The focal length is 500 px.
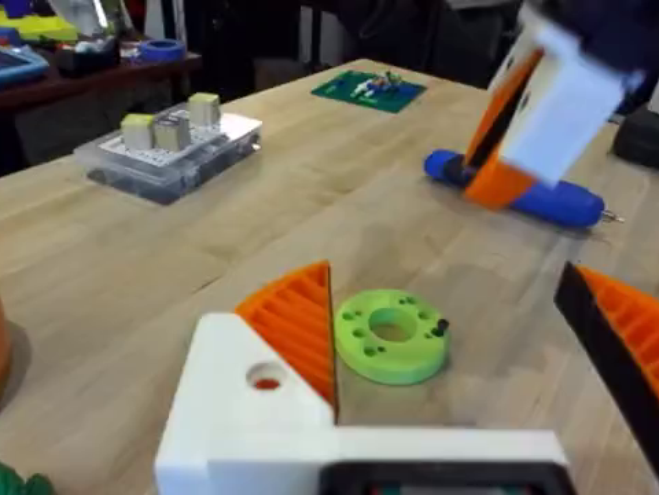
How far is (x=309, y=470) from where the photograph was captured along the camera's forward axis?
0.087m

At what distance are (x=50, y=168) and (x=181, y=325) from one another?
33.3 cm

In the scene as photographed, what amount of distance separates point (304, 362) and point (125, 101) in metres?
2.727

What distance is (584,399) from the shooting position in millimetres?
366

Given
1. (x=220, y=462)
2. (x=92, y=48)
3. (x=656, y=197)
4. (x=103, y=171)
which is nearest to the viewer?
(x=220, y=462)

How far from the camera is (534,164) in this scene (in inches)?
10.70

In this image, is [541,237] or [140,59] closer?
[541,237]

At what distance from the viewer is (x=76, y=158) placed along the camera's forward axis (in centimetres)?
58.6

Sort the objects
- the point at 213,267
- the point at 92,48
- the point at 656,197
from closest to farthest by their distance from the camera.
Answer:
the point at 213,267
the point at 656,197
the point at 92,48

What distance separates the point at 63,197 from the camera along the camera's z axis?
21.55 inches

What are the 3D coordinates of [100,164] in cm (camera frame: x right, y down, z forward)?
(-26.1, -9.5, 57.1)

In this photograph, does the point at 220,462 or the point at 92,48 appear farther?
the point at 92,48

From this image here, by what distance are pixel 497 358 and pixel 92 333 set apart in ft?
1.042

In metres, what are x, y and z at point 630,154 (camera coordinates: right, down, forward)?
(0.432, -0.133, 0.717)

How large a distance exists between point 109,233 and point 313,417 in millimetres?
458

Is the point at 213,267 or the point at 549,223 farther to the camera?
the point at 549,223

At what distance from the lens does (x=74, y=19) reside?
1.257 m

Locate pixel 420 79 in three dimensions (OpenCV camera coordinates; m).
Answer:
(0.180, -0.331, 0.988)

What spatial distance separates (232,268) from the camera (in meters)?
0.464

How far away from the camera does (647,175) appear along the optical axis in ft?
2.260

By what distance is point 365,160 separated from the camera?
26.50 inches

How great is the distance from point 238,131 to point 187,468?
0.589m

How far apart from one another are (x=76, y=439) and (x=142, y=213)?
0.270 meters
